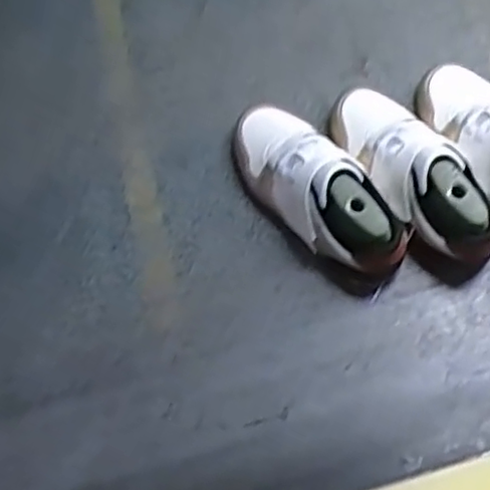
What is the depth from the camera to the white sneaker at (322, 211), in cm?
54.8
